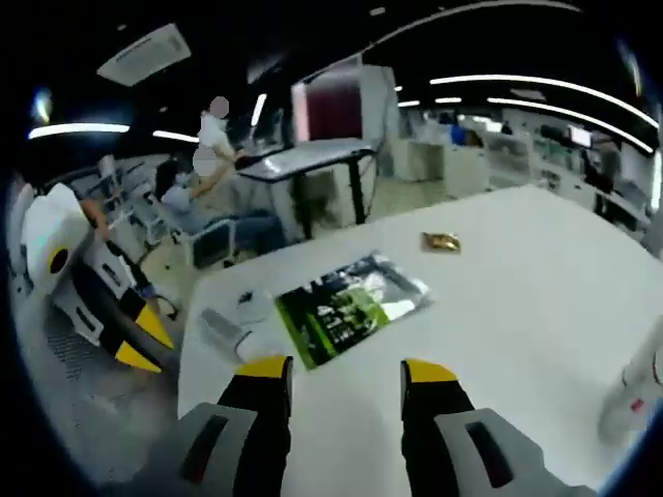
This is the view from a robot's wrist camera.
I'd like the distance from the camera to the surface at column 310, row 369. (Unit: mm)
173 mm
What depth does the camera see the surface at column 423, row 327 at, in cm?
19.7 cm
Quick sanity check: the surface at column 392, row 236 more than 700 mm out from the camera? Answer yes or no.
no
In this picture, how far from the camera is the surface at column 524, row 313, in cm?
18.3 cm
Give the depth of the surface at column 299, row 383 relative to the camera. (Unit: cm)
16.1 cm
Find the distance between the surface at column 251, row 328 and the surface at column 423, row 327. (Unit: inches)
7.1 in
